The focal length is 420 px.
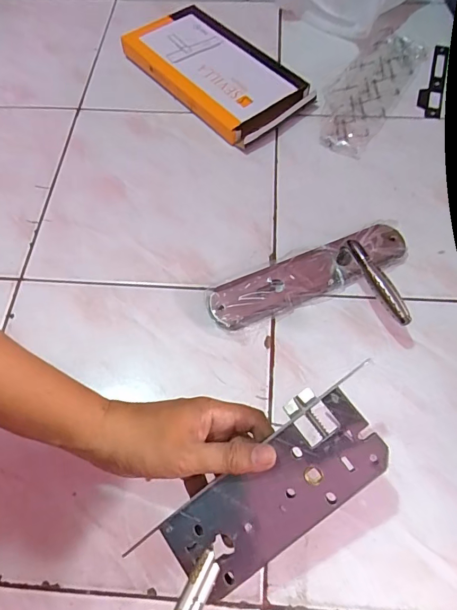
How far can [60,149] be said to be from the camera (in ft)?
1.99

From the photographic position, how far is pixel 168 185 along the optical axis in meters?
0.57

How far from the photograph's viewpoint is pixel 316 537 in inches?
14.90

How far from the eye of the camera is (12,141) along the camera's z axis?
0.62 meters

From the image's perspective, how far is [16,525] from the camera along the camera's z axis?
391 millimetres

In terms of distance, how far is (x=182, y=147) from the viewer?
607 mm

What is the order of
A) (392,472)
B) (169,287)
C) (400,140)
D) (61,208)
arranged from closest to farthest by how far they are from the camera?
1. (392,472)
2. (169,287)
3. (61,208)
4. (400,140)

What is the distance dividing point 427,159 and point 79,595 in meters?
0.66

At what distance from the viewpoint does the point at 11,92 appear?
66.8 cm

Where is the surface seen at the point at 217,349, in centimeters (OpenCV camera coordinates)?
(-1.2, 4.8, 46.0)

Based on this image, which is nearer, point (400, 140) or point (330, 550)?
point (330, 550)

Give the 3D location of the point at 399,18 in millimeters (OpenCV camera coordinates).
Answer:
(306, -512, 755)

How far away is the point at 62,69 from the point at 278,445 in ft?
2.25

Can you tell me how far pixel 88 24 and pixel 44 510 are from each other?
2.586 feet

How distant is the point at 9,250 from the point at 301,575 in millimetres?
483

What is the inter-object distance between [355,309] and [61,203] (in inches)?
15.71

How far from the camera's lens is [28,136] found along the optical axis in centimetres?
62.4

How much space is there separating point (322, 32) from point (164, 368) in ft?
2.17

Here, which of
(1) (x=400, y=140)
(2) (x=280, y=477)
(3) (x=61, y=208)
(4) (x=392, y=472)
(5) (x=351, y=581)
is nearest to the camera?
(2) (x=280, y=477)

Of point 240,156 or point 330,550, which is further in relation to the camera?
point 240,156

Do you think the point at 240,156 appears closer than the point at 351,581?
No

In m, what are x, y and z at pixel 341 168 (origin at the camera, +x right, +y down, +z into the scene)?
(0.157, -0.190, 0.589)

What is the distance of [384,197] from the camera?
56.7 centimetres
